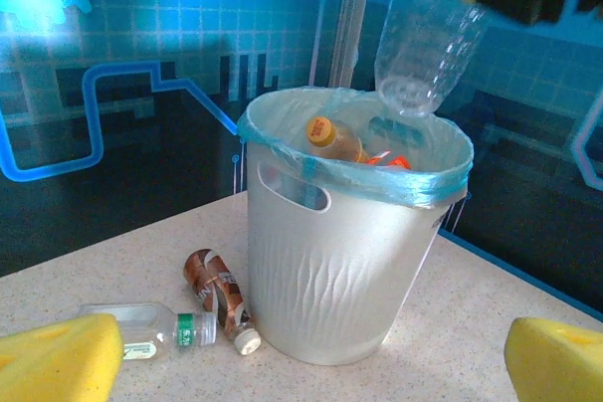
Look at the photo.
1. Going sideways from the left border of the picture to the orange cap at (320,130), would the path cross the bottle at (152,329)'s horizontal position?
yes
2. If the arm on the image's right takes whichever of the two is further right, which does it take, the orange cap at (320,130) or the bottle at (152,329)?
the orange cap
